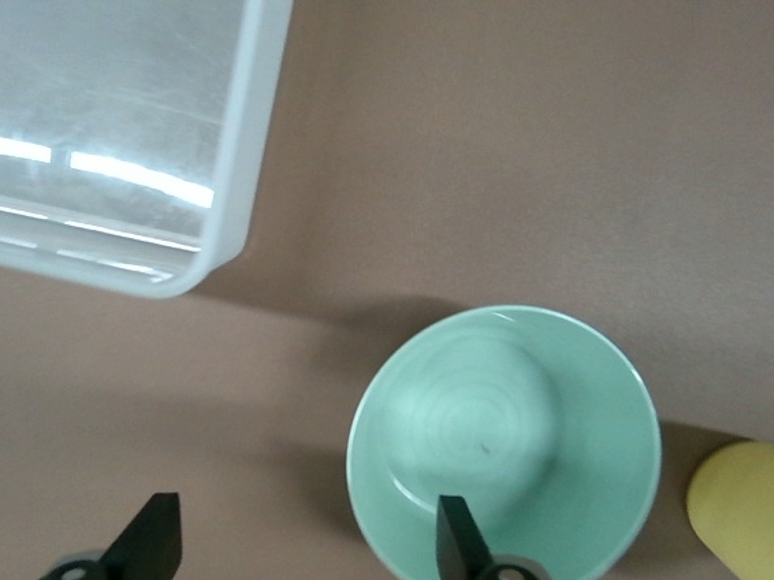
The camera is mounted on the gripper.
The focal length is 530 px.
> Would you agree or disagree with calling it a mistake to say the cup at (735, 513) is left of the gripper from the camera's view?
agree
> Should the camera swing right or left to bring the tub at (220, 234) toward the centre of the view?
left
